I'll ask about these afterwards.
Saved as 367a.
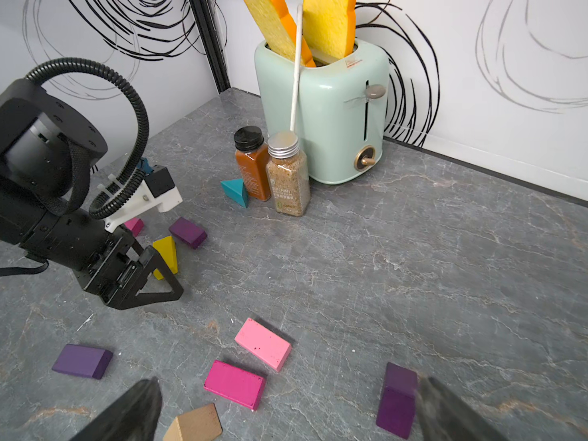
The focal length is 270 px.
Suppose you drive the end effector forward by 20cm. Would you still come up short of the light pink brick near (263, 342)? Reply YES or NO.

NO

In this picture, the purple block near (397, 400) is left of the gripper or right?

right

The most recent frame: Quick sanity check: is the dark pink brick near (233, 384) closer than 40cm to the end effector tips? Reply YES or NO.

YES

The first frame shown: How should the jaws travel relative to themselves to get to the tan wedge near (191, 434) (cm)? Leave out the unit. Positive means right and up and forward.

-9, -18, 9

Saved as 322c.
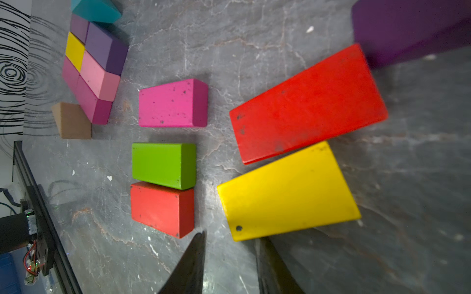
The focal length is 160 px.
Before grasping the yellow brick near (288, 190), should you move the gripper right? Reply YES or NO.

YES

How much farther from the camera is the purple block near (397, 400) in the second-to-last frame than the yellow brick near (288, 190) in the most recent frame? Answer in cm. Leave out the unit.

17

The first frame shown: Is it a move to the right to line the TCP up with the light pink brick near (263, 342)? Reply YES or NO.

NO

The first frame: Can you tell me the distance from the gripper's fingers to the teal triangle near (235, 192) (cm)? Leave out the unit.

38

